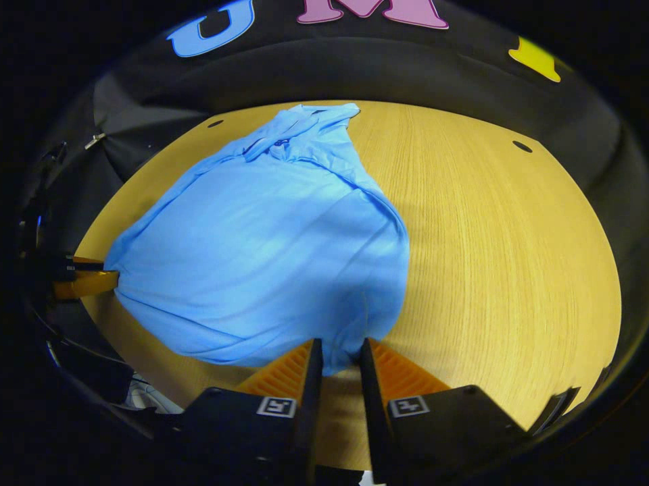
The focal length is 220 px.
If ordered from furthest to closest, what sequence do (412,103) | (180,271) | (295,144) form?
1. (412,103)
2. (295,144)
3. (180,271)

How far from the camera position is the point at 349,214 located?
20.3 cm

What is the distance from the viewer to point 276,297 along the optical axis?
161 mm

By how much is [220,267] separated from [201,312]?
0.051 m

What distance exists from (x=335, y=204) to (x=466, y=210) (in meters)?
0.138

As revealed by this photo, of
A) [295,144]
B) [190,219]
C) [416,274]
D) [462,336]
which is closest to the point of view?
[462,336]

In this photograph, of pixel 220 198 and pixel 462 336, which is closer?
pixel 462 336

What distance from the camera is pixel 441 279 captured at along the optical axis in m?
0.150

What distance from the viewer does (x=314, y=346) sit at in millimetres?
124

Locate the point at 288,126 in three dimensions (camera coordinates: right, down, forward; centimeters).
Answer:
(-7.0, -24.5, 34.5)

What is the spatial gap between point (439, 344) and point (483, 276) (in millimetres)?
76

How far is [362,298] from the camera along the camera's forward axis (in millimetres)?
151

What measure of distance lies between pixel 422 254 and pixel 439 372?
108 mm

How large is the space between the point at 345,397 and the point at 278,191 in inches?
9.30

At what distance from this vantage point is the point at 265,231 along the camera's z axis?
20.6cm

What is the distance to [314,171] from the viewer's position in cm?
25.7

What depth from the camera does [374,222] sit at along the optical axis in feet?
0.631

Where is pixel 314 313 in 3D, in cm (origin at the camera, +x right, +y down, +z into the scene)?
(-0.8, 5.8, 15.0)

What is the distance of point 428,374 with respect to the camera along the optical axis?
0.083m

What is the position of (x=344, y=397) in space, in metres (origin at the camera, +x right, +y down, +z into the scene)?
(0.011, 0.115, 0.108)

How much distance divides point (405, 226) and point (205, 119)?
84.3 centimetres

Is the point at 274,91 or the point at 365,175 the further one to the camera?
the point at 274,91

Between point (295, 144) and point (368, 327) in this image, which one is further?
point (295, 144)
